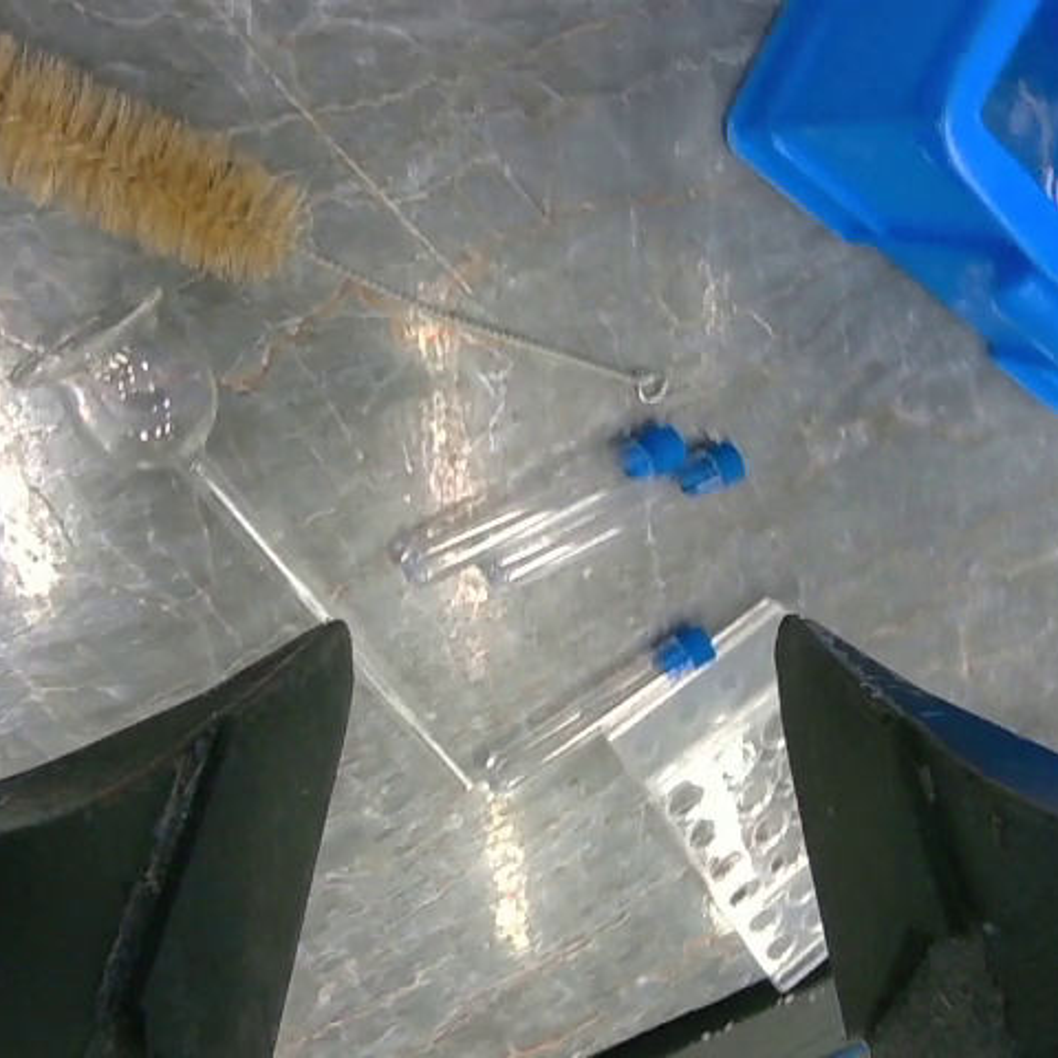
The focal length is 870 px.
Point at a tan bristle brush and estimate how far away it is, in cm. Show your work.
Location: (3, 111)
Edge pixels: (36, 201), (94, 82)
Size in the image = √((94 − 36)² + (201 − 82)²) = 132 px
Real size ≈ 2.5 cm
Distance = focal length × real size / size in the image = 870 × 2.5 / 132 = 16.5 cm
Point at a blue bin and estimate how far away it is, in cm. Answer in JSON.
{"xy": [860, 104], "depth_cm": 19.1}
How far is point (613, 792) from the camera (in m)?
0.305
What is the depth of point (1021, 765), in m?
0.084
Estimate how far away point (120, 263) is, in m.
0.189
